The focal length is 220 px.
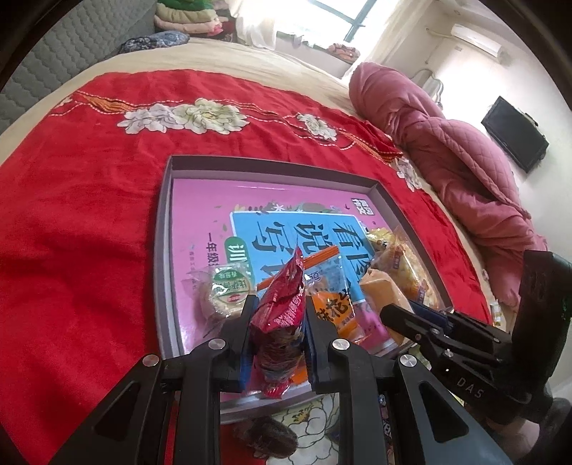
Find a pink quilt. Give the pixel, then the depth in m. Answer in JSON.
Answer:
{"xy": [447, 150], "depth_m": 0.526}

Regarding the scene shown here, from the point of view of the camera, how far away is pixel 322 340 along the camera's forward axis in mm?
85

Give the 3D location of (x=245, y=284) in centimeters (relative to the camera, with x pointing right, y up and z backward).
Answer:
(-2.4, -2.6, -14.5)

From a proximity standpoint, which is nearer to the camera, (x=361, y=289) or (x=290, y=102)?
(x=361, y=289)

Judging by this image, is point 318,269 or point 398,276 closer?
point 318,269

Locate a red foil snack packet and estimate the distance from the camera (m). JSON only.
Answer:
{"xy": [286, 286], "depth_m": 0.094}

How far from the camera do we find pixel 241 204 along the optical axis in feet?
0.73

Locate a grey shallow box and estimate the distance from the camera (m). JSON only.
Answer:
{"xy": [272, 174], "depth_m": 0.253}

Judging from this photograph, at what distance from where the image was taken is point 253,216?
0.717 ft

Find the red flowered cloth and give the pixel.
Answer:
(89, 215)

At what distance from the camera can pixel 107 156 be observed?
0.591ft

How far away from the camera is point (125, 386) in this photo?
49 millimetres

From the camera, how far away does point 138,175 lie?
18.5 centimetres

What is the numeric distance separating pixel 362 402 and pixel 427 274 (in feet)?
0.87

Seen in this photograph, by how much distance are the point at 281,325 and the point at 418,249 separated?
0.26 meters

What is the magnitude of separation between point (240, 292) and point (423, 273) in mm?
181

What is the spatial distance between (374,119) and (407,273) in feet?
2.29

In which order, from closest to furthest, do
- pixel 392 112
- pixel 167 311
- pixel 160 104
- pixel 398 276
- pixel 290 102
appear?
pixel 167 311
pixel 398 276
pixel 160 104
pixel 290 102
pixel 392 112

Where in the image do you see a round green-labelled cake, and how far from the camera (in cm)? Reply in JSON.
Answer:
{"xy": [223, 286], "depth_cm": 13.9}

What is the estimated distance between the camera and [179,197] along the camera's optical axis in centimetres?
19.6

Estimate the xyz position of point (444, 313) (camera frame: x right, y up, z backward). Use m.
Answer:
(0.144, -0.060, -0.150)

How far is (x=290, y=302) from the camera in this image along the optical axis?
89 mm
